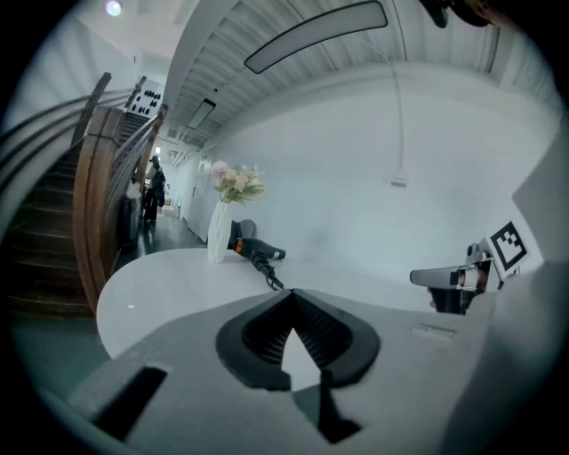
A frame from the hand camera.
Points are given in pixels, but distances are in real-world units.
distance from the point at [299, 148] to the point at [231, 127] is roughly 61.9 inches
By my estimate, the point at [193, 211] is 94.7 inches from the camera.
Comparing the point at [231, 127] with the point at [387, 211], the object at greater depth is the point at [231, 127].
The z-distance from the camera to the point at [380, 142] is 29.8 inches.
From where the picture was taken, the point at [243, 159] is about 61.5 inches away.
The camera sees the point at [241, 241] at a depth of 19.2 inches.
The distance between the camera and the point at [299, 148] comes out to 44.3 inches.
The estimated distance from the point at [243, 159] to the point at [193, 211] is 65.7 inches.
